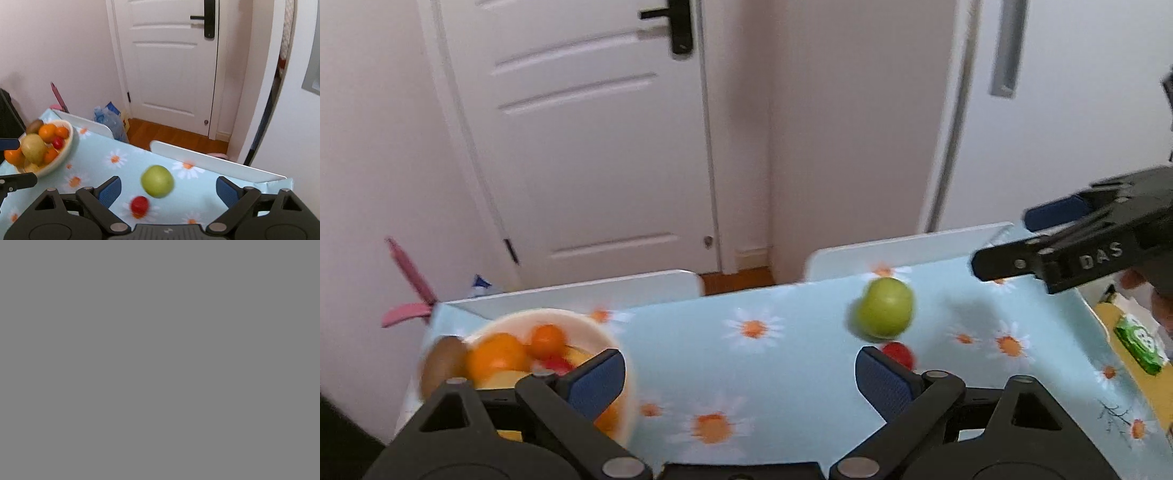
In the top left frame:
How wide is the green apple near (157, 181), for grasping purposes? 5.4cm
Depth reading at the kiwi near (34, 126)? 35.6cm
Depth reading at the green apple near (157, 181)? 25.3cm
